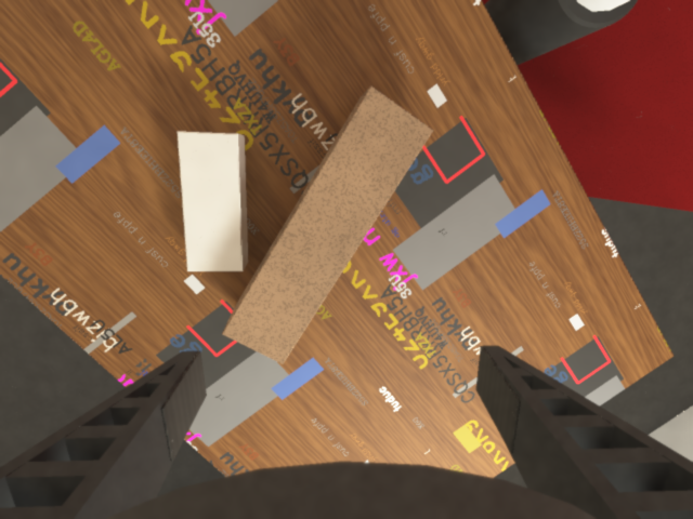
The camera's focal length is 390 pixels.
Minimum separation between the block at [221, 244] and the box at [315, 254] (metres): 0.01 m
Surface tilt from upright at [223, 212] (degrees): 90 degrees
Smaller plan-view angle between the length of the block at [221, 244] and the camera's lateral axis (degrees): 88 degrees
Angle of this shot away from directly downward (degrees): 16 degrees
